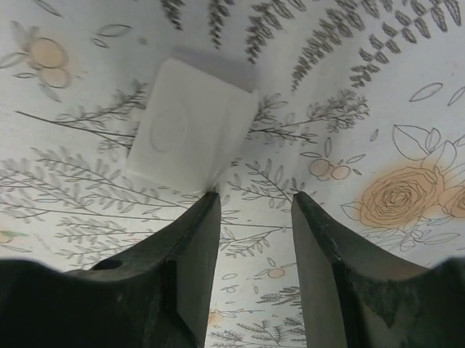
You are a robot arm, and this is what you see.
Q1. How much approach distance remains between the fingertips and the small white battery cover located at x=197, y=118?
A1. 0.8 centimetres

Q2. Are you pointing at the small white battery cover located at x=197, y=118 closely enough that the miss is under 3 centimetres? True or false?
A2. false

